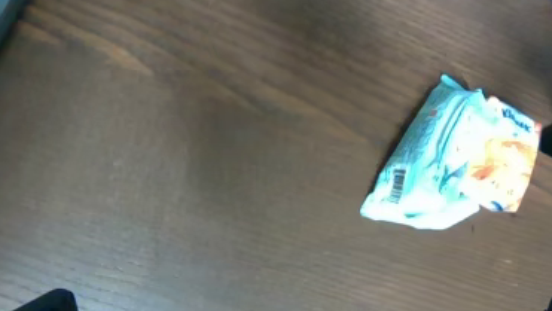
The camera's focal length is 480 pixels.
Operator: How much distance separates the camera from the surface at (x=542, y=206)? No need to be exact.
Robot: 15 inches.
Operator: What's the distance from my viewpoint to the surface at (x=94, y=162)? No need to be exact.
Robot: 13 inches.
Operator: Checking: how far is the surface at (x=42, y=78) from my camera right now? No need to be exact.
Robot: 13 inches.
